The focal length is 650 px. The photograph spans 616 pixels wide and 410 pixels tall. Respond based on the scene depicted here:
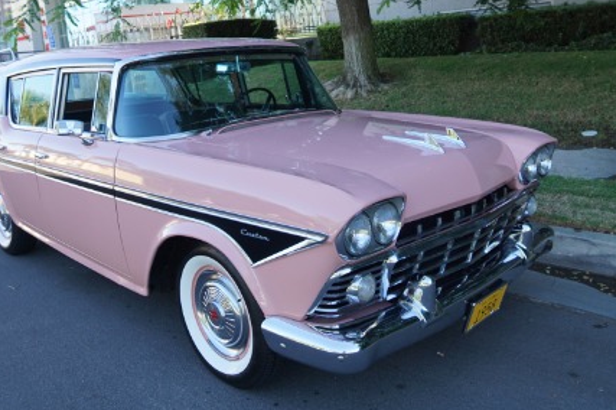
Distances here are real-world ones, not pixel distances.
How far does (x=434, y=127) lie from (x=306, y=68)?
115 cm

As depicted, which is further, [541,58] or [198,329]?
[541,58]

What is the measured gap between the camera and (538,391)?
10.6ft

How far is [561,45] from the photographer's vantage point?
40.3ft

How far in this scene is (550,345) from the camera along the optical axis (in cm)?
366

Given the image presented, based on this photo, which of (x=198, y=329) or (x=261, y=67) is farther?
(x=261, y=67)

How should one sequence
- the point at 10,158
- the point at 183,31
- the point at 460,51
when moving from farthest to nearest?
the point at 183,31, the point at 460,51, the point at 10,158

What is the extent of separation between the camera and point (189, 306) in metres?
3.58

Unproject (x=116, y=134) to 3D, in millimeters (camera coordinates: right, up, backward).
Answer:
(-1124, 410, -3761)

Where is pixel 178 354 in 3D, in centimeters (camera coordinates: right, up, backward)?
(-76, -88, -379)

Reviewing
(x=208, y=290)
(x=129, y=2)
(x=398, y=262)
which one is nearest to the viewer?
(x=398, y=262)

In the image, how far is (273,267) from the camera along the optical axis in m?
2.84

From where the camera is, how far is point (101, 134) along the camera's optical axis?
152 inches

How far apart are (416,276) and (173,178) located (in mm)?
1301

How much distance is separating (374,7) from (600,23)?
292 inches

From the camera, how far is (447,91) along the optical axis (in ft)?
33.7

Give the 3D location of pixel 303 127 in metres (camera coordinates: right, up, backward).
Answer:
(-0.03, 0.46, -3.91)

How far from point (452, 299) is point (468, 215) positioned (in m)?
0.43

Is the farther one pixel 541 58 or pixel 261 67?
pixel 541 58

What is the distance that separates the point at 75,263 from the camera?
5414 mm

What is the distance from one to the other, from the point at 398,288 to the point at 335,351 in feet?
1.57

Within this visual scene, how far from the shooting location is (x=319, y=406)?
3203 millimetres

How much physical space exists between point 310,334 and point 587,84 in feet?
26.1
